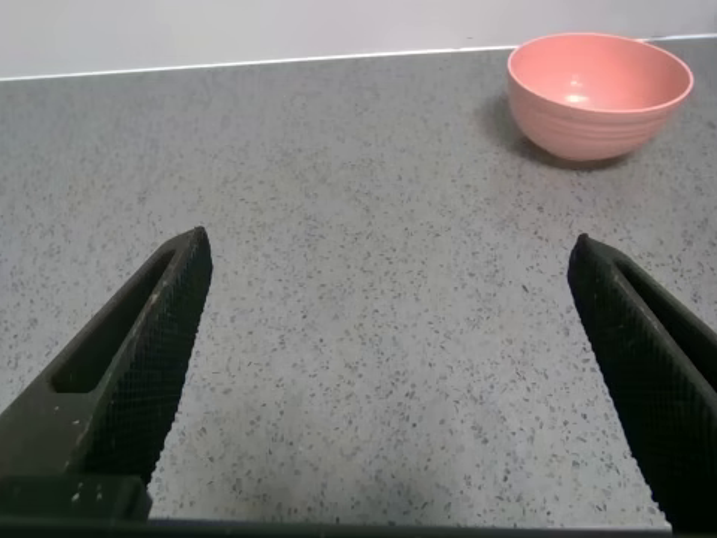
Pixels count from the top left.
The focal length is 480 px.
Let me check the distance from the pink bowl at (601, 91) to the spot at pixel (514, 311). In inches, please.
About 10.9 inches.
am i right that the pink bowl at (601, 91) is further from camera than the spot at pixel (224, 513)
Yes.
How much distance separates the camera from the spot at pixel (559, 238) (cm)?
About 37.8 centimeters.
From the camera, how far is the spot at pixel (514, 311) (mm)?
About 329 millimeters.
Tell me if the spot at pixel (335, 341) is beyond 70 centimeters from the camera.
No.
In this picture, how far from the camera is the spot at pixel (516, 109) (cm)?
About 42.3 centimeters.
